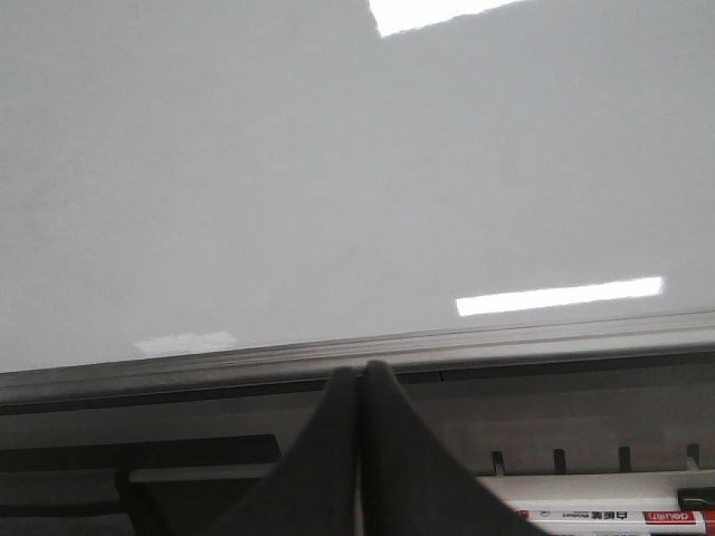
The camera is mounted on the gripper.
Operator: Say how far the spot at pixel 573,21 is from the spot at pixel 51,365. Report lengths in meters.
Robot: 0.383 meters
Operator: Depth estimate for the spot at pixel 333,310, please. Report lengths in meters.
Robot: 0.318 meters
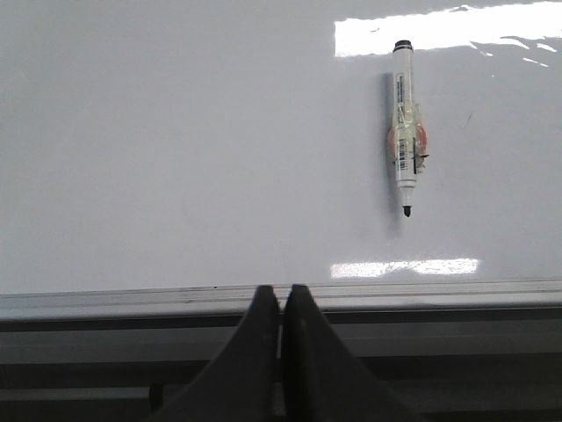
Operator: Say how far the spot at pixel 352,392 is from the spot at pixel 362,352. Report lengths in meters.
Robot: 0.309 meters
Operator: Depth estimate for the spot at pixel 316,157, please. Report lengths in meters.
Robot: 0.348 meters
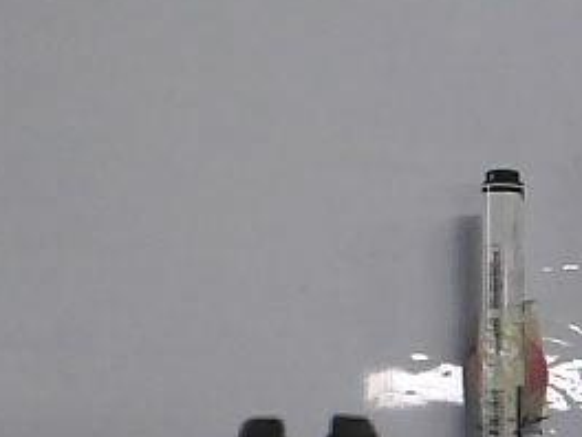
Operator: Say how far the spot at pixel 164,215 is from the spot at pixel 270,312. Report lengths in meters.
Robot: 0.057 meters
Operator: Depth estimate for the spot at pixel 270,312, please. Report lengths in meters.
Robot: 0.422 meters
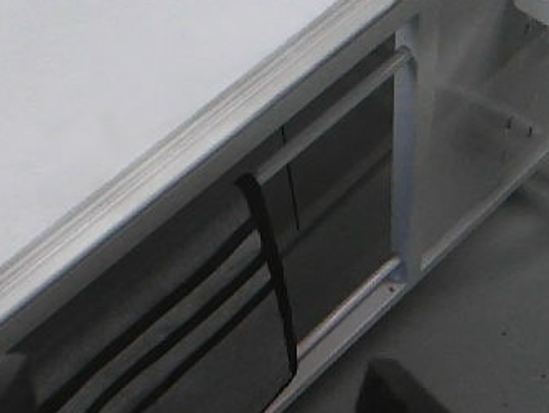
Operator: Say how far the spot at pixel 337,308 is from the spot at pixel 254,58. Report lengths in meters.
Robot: 0.394 meters
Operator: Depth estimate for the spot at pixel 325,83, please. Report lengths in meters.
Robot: 0.429 meters
